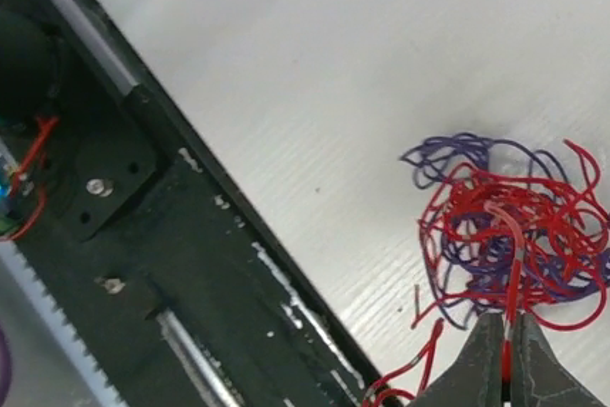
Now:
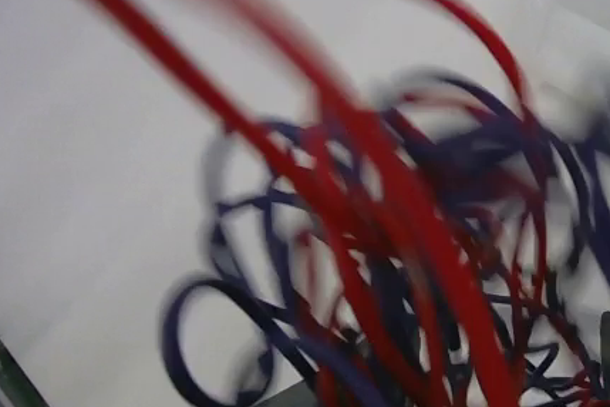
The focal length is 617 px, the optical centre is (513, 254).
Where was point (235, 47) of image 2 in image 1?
out of view
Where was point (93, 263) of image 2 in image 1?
out of view
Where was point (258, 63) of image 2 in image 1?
out of view
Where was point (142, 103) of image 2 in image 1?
out of view
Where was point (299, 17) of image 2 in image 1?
out of view
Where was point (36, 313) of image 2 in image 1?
out of view
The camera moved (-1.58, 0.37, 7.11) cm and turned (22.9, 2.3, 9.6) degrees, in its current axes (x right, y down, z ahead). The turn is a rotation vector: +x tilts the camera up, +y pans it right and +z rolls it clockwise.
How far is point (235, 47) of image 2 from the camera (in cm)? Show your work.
Same point in image 1: out of view, so can't triangulate
Depth by eye ≈ 33.2 cm
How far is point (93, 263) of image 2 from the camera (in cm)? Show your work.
Same point in image 1: out of view, so can't triangulate
Depth by eye ≈ 29.3 cm
